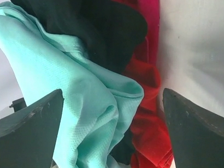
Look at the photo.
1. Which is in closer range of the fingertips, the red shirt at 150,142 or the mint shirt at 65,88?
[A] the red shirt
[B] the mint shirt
B
